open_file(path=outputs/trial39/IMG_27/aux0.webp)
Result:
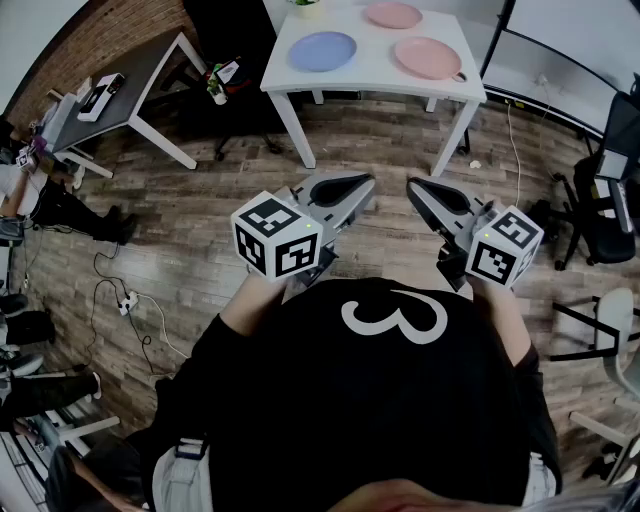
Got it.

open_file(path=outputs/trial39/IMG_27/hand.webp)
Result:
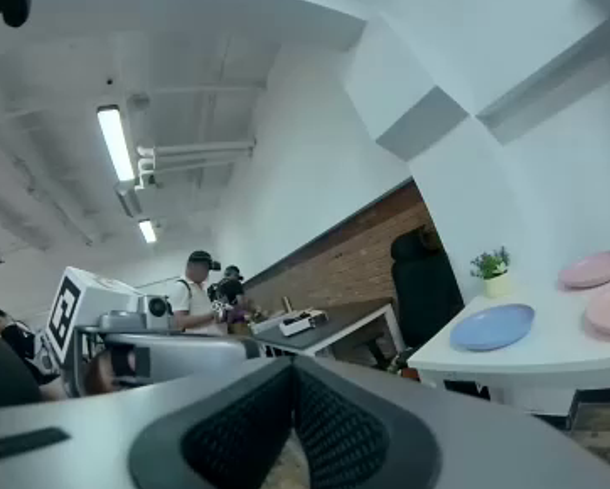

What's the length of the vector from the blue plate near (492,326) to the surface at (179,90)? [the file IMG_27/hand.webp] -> Roughly 2.73 m.
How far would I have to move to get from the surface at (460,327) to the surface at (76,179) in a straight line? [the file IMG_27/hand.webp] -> ~4.44 m
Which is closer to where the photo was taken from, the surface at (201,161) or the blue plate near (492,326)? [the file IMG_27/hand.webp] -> It looks like the blue plate near (492,326) is nearer.
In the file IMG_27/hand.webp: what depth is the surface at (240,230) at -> I'd estimate 4.02 m.
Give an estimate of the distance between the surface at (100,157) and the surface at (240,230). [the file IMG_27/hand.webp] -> Somewhere around 2.29 m.
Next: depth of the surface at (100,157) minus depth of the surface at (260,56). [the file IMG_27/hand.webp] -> It's 0.69 m farther away.
